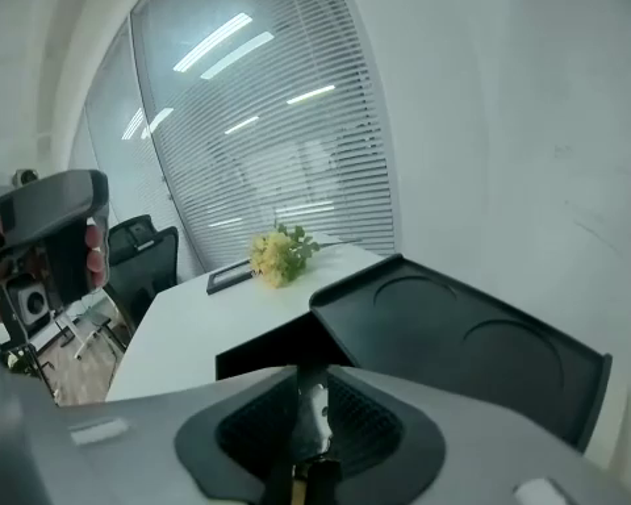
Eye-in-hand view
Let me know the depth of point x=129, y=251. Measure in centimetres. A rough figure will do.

72 centimetres

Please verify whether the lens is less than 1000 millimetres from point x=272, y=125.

yes

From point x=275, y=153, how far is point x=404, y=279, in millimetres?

678 millimetres

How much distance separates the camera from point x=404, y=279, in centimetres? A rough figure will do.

23 centimetres

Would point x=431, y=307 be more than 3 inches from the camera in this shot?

yes

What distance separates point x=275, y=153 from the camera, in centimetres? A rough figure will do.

70 centimetres

